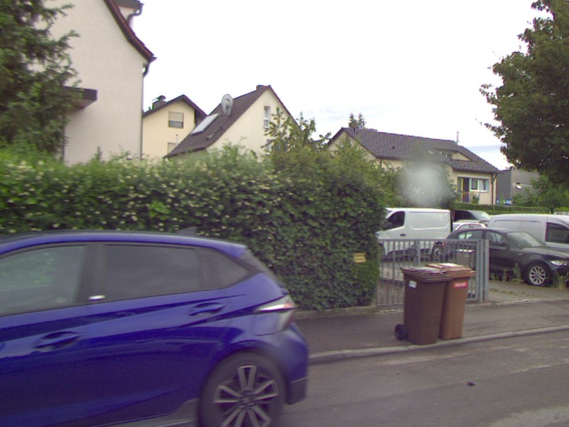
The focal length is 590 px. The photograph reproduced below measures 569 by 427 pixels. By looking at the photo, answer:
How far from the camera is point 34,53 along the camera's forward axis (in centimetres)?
909

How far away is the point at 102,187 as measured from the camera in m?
7.15

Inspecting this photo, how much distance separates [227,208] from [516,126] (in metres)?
8.89

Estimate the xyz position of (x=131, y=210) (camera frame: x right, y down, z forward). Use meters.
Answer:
(-1.90, -0.04, 7.32)

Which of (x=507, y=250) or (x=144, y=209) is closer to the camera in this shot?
(x=144, y=209)

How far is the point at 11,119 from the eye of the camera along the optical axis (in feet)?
25.6

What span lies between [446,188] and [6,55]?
106ft

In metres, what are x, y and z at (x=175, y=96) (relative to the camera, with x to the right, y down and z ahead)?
(-10.10, -10.47, 54.86)

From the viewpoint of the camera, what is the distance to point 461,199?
42.4m

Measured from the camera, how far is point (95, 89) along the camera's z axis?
15259mm

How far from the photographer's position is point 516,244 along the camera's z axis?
48.8 feet

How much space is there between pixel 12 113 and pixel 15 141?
15.1 inches

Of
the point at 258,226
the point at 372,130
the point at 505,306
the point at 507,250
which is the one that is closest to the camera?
the point at 258,226

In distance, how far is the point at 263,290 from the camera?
426cm

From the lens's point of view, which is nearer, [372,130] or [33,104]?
[33,104]

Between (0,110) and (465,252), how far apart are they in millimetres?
8047

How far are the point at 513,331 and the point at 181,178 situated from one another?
196 inches

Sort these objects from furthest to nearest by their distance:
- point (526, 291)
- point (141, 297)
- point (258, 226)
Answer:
point (526, 291) > point (258, 226) > point (141, 297)

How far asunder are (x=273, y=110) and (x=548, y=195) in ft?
88.3

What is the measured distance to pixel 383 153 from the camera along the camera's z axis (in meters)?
48.4

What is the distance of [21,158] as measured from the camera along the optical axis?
7.14 meters

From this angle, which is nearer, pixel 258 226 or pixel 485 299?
pixel 258 226

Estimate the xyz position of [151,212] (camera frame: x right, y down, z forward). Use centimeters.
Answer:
(-167, 0, 747)
